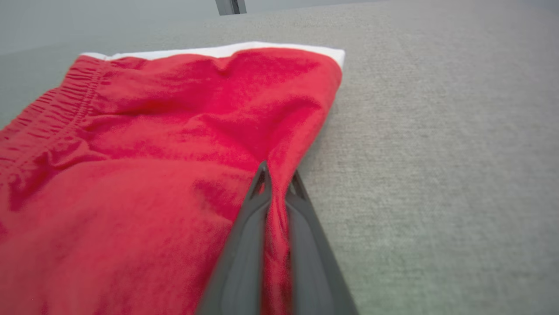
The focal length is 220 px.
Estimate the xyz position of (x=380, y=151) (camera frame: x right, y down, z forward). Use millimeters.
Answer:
(53, -2, 110)

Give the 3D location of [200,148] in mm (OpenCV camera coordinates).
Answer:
(-44, -4, 121)

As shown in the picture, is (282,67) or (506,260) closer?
(506,260)

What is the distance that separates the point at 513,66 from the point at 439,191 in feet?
0.447

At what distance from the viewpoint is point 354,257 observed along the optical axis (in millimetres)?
84

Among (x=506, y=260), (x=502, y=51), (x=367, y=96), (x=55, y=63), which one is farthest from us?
(x=55, y=63)

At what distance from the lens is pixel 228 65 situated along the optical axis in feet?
0.432

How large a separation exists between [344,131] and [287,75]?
0.046 metres

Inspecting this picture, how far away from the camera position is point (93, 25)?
0.548 m

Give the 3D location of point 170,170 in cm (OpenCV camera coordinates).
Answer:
(-5.5, 0.7, 10.8)

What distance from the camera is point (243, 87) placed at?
131 millimetres

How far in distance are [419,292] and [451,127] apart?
0.089 m

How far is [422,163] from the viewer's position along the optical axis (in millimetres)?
104

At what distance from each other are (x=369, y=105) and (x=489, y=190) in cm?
7.2

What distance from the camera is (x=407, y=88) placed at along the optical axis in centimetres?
13.8

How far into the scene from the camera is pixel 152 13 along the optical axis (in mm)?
529

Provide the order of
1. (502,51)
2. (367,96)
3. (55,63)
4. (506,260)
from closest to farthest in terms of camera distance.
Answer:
(506,260)
(367,96)
(502,51)
(55,63)

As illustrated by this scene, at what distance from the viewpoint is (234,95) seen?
0.133m

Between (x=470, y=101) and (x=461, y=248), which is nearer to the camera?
(x=461, y=248)

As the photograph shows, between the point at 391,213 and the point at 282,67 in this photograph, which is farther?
the point at 282,67

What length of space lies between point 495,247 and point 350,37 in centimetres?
17.9

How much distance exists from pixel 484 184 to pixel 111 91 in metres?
0.223

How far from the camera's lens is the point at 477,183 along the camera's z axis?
95 millimetres
